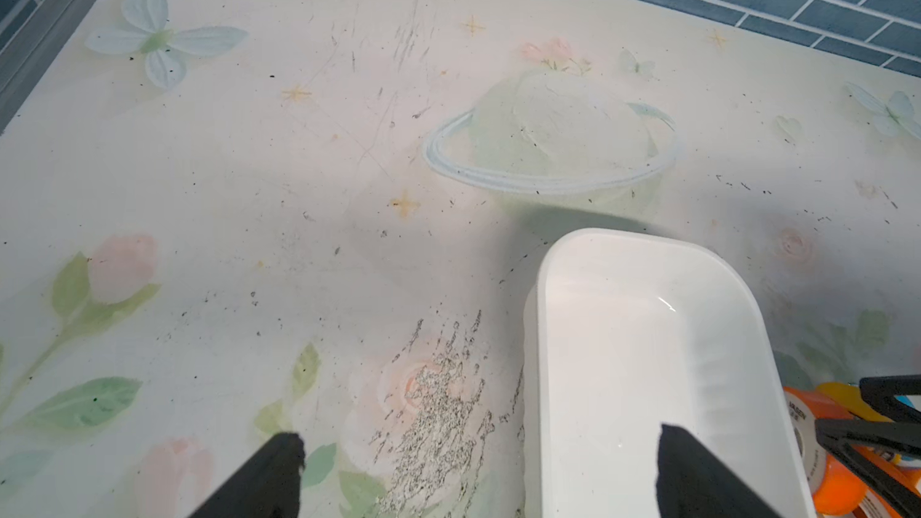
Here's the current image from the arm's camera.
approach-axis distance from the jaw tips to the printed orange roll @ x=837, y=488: 0.088 metres
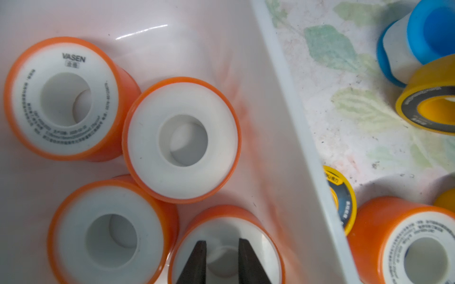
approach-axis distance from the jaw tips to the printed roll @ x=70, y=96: 0.051 metres
